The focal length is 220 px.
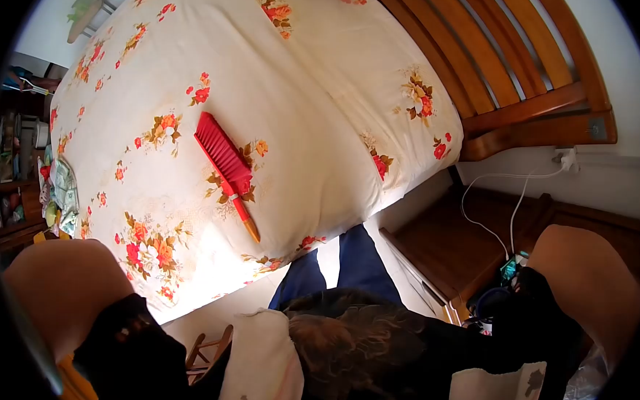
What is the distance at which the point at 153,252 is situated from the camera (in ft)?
2.33

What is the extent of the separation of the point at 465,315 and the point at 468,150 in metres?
0.64

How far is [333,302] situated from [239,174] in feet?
1.52

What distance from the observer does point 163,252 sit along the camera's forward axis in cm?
70.9

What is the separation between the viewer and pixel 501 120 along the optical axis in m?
0.51

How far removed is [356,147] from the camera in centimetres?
68.3

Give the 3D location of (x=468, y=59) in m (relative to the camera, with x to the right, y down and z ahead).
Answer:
(0.445, -0.414, 0.457)

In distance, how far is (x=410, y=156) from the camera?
704mm

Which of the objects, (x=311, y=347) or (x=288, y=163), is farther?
(x=288, y=163)

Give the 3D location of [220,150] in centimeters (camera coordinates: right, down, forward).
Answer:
(-31.4, -15.2, 64.0)

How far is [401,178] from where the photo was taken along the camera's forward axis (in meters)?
0.73

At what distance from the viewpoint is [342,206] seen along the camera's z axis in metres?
0.72

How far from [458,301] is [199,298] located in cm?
96.3

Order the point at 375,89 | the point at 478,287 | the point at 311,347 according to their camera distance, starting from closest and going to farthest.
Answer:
the point at 311,347
the point at 478,287
the point at 375,89

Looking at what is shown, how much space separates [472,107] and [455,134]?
140 mm

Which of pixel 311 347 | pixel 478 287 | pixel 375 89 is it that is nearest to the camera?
pixel 311 347

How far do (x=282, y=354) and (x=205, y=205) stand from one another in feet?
2.13

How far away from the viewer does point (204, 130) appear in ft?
2.07

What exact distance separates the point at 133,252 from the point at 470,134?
4.899 feet

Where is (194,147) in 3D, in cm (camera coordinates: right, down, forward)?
(-44.0, -17.7, 67.5)

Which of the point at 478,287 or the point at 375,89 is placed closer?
the point at 478,287

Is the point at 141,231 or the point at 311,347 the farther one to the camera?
the point at 141,231

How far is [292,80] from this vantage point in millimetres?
647
